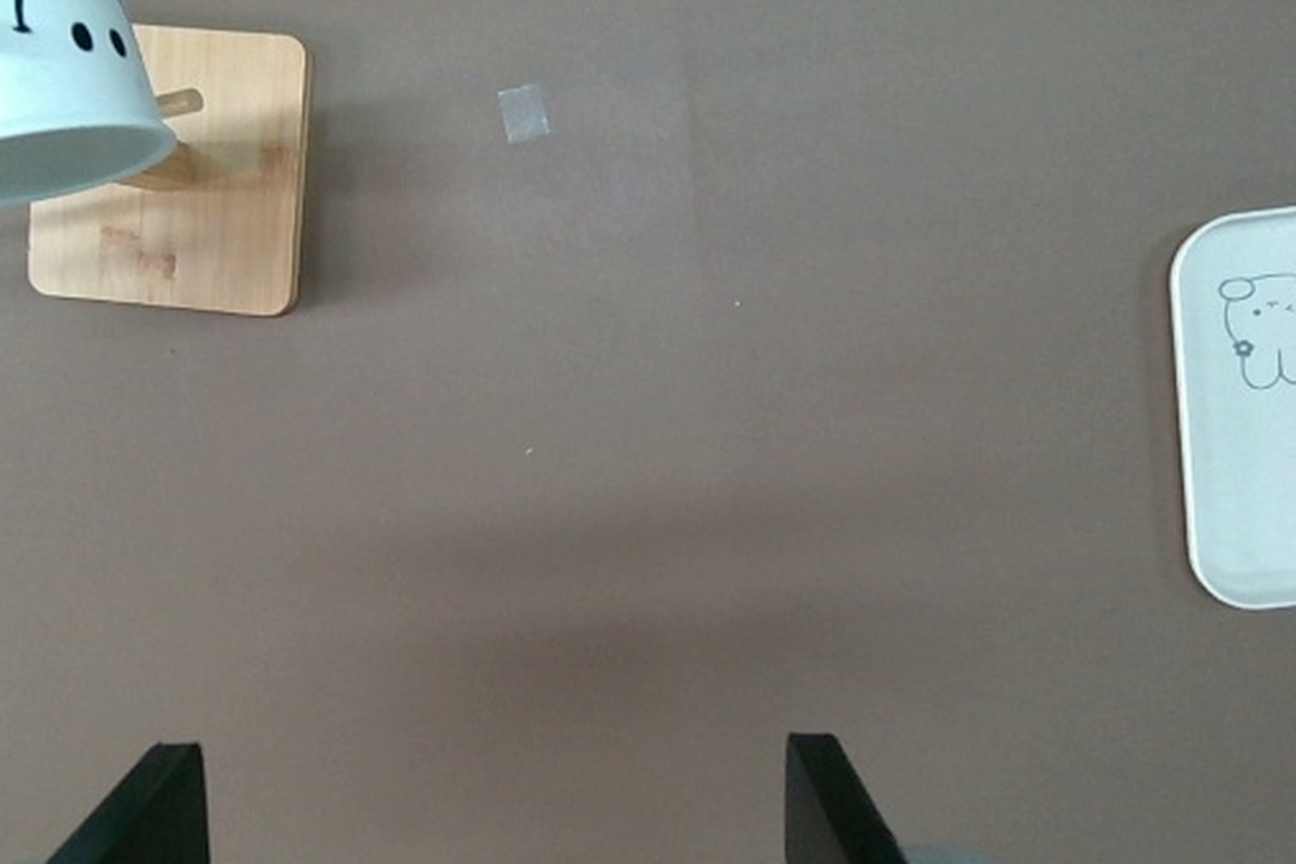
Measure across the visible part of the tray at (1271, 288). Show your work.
True size ≈ 21.8 cm
Opposite edges: (1270, 212), (1270, 606)
Size in pixels = 606 − 212 = 394 px
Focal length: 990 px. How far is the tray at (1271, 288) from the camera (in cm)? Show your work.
Depth = focal length × true size / size in pixels = 990 × 21.8 / 394 = 54.8 cm
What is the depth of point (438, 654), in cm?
59.0
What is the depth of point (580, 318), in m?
0.566
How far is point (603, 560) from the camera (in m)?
0.577
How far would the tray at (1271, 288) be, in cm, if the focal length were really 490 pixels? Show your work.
Depth = focal length × true size / size in pixels = 490 × 21.8 / 394 = 27.1 cm
